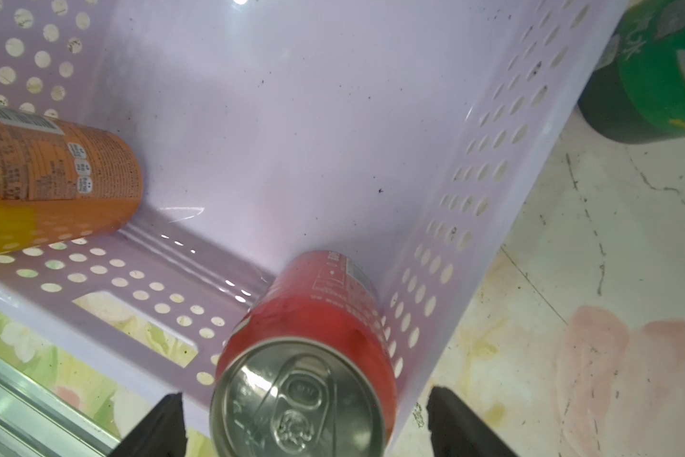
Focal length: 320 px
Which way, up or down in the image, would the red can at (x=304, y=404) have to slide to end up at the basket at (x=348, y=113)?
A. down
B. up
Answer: B
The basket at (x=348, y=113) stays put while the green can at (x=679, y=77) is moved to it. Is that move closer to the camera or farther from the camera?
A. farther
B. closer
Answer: A
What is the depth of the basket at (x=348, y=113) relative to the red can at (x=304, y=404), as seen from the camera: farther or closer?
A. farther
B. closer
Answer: A
